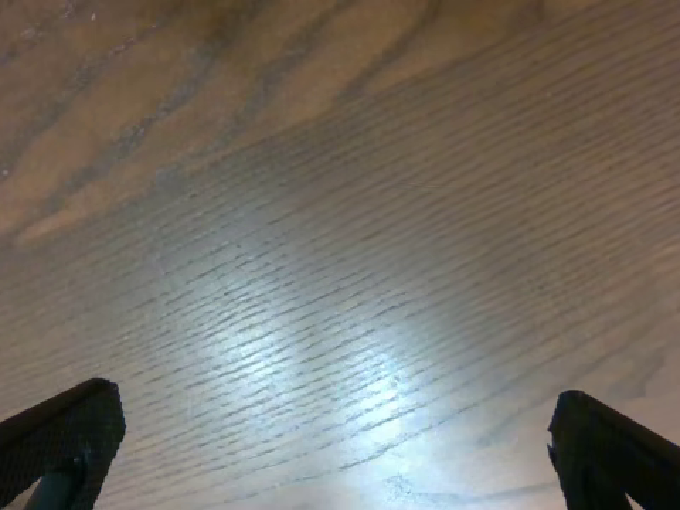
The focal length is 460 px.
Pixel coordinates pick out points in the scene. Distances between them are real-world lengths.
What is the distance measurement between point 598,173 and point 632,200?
2.0 cm

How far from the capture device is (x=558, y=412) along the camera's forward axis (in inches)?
3.74

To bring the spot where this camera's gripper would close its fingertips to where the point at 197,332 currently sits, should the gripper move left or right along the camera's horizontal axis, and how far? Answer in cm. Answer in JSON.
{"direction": "left", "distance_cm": 6.2}

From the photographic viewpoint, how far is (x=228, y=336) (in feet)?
0.674

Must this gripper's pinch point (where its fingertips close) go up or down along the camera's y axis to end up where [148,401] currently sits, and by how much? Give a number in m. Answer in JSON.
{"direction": "down", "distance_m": 0.036}

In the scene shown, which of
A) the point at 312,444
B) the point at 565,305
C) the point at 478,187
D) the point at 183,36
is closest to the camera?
the point at 183,36

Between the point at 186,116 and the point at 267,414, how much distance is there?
5.54 inches

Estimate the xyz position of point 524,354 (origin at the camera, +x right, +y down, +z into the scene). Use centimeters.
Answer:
(8.5, 4.6, 21.4)

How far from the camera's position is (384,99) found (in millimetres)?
170

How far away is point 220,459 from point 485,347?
0.143 meters

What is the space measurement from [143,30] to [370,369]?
0.165 m

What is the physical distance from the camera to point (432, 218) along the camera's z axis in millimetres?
188

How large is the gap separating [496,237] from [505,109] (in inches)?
2.01

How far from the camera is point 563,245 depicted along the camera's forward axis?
0.194 meters

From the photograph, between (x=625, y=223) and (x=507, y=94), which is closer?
(x=507, y=94)

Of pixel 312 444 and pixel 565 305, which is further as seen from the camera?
pixel 312 444

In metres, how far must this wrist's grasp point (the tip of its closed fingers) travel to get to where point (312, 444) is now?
0.148

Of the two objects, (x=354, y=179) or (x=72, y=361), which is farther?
(x=72, y=361)

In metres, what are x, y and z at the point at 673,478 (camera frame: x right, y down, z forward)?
(0.046, 0.031, 0.064)

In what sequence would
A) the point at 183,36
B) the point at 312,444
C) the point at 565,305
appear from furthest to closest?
the point at 312,444 > the point at 565,305 > the point at 183,36

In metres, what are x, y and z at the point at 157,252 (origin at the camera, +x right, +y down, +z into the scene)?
(-0.076, -0.001, 0.190)

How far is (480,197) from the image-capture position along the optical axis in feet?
0.608

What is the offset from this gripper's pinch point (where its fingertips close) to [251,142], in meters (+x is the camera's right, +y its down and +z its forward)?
(-0.032, -0.077, 0.080)

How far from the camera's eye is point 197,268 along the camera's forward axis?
0.193 metres

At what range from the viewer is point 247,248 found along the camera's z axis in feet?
0.625

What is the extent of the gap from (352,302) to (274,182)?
6.2 cm

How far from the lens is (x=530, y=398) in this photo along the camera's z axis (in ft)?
0.733
